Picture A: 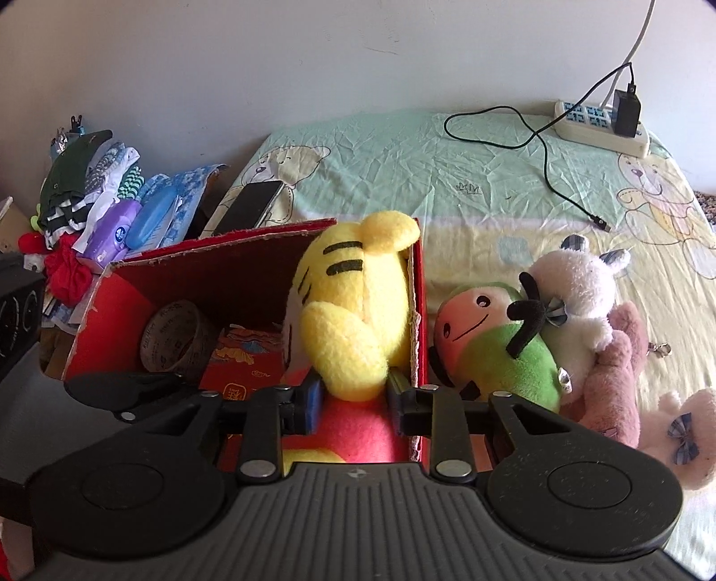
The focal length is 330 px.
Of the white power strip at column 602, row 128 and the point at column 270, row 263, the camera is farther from the white power strip at column 602, row 128.
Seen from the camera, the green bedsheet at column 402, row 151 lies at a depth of forty-seven centimetres.
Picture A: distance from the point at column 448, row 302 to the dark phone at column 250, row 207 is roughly thirty-three centimetres
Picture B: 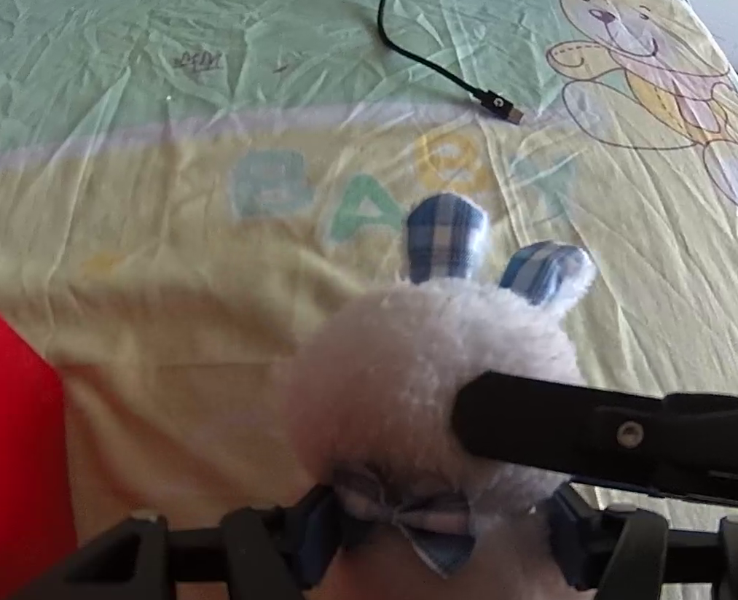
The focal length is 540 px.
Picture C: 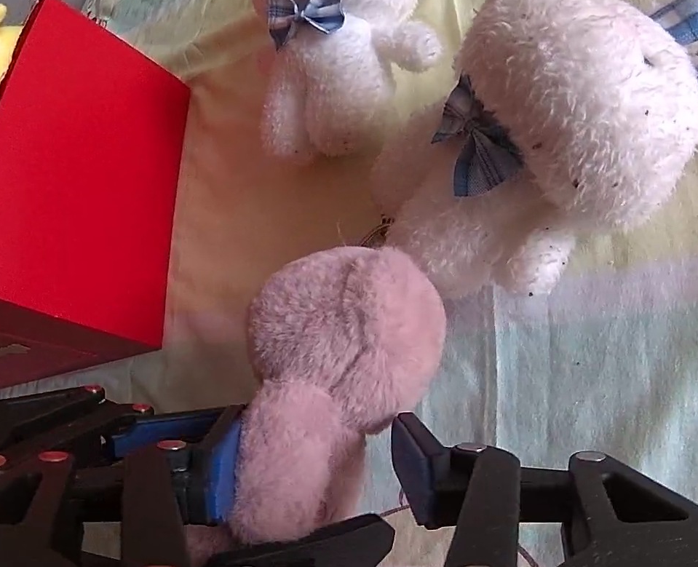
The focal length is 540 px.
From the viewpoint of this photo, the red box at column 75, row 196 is twenty-six centimetres away.
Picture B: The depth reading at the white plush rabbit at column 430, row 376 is ten centimetres.
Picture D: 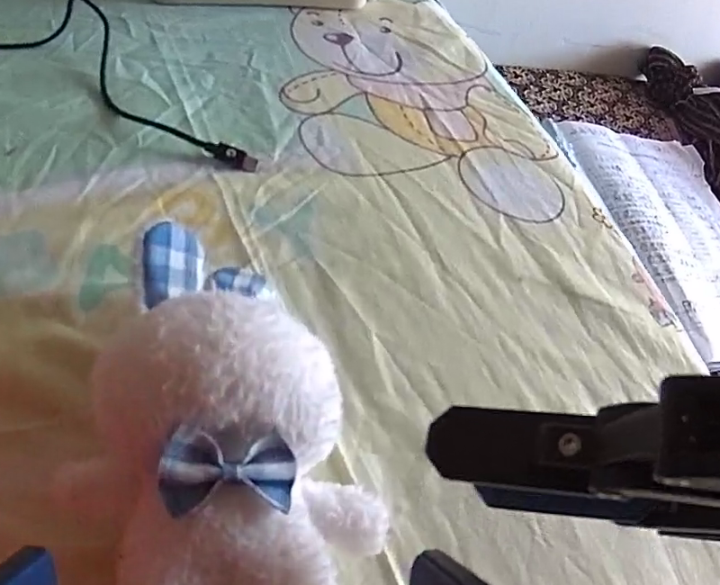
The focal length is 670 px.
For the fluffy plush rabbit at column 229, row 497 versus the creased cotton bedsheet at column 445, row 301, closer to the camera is the fluffy plush rabbit.
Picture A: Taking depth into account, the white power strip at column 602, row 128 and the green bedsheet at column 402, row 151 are thirty-three centimetres apart.
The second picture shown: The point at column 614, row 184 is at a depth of twenty-six centimetres.
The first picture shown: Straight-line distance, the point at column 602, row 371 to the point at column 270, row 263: twenty-four centimetres.
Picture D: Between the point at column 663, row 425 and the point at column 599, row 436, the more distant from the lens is the point at column 599, row 436.
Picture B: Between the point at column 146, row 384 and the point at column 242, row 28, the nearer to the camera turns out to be the point at column 146, row 384.
